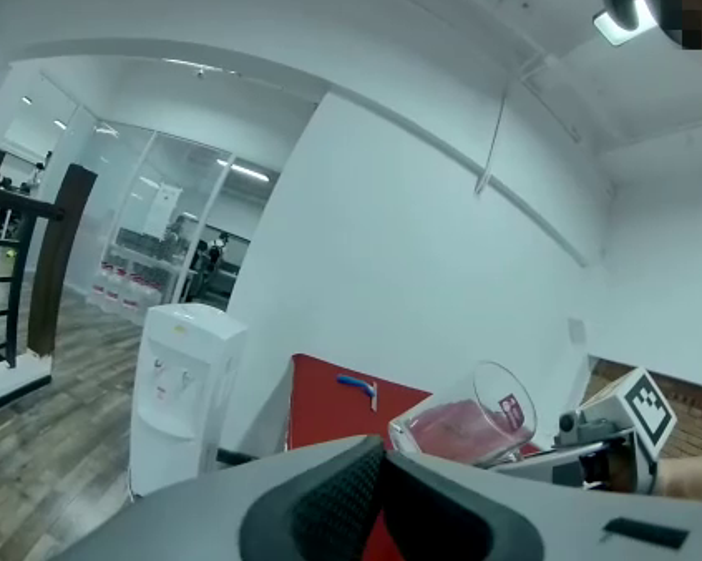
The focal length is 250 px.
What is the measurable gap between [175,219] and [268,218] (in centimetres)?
256.4

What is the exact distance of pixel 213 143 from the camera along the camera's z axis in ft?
9.701

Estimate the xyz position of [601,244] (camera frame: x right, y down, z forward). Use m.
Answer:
(2.188, -0.438, 1.633)

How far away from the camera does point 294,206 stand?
1.245 meters

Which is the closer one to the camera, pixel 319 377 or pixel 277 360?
pixel 319 377

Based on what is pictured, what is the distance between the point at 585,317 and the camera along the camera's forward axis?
1.563m

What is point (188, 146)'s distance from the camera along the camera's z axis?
9.725 ft

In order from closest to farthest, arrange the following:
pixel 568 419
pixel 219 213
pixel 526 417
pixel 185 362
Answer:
pixel 526 417 < pixel 568 419 < pixel 185 362 < pixel 219 213

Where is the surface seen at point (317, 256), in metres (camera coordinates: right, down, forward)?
(-0.163, -0.120, 1.252)

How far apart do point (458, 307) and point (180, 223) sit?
333.5cm

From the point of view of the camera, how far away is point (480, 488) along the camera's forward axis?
0.052m

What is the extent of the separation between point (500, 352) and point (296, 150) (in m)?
1.711

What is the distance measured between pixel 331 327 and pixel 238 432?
2.536ft

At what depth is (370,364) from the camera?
4.192ft

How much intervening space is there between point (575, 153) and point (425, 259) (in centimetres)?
178.3

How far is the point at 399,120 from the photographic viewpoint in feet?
4.426

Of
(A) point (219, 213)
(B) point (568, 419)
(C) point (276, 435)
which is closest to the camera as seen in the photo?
(B) point (568, 419)

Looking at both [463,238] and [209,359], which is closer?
[209,359]

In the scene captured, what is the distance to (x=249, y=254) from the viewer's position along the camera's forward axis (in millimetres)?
1197

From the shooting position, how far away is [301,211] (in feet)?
4.095

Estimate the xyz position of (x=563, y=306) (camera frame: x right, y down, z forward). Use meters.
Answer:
(1.677, 0.135, 1.582)

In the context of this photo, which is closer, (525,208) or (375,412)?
(375,412)

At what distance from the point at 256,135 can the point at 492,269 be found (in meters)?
3.199
